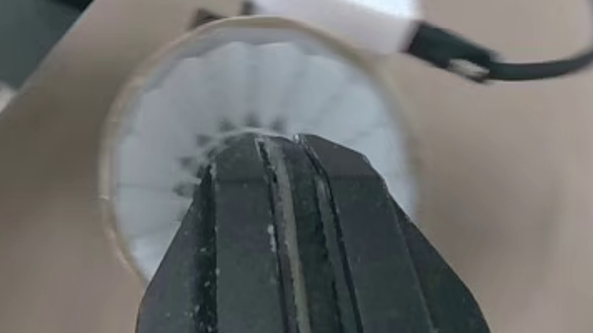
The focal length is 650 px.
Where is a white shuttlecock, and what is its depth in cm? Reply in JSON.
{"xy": [244, 74], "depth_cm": 14.1}
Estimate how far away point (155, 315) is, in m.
0.064
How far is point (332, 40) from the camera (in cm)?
14.5
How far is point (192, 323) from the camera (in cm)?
6.1
